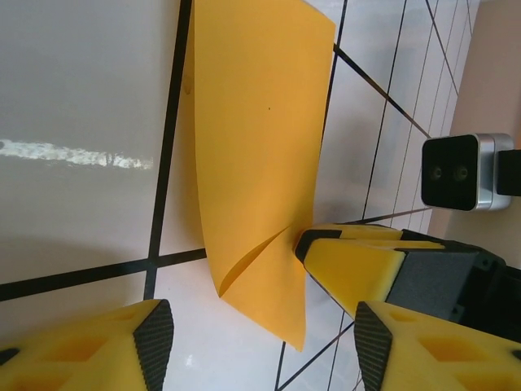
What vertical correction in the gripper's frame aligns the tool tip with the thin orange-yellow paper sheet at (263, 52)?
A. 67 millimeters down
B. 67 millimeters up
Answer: B. 67 millimeters up
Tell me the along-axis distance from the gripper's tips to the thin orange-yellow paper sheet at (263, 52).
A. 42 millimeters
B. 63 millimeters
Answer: B. 63 millimeters
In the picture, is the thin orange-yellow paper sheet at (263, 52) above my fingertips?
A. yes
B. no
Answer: A. yes
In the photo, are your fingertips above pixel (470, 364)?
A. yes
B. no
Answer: A. yes
